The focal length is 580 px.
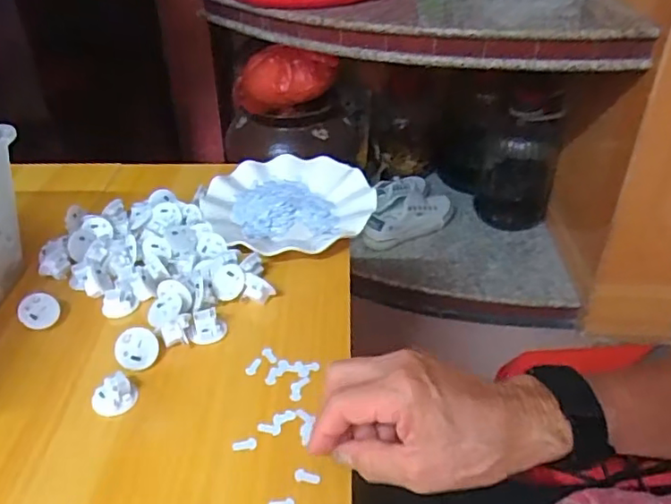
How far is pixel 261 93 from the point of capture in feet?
3.917

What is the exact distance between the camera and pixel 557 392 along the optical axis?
1.201ft

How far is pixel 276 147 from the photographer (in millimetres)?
1249

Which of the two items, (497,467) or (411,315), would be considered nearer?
(497,467)

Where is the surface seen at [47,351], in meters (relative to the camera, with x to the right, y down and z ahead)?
(-0.243, 0.083, 0.481)

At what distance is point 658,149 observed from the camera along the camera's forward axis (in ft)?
3.074

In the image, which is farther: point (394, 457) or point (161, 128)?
point (161, 128)

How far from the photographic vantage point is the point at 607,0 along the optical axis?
1.019m

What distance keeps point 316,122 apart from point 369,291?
15.33 inches

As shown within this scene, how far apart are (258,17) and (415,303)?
0.653 m

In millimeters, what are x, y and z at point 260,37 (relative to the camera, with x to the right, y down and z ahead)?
(-146, -418, 1095)

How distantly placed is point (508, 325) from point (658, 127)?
18.87 inches

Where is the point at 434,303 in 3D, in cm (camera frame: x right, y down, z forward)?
(20.0, 10.4, 123.7)

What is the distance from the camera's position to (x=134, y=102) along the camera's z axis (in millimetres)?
1341

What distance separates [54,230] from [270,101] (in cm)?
64.4

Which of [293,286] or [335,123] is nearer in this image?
[293,286]

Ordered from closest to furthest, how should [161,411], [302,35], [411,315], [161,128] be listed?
1. [161,411]
2. [302,35]
3. [411,315]
4. [161,128]

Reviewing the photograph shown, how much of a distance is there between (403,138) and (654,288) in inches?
25.07

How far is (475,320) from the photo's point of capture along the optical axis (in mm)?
1236

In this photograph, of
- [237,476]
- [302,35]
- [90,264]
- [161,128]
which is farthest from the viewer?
[161,128]

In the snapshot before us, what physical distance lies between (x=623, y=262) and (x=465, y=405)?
33.85 inches

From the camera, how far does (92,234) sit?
580mm

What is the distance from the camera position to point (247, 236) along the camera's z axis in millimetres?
589
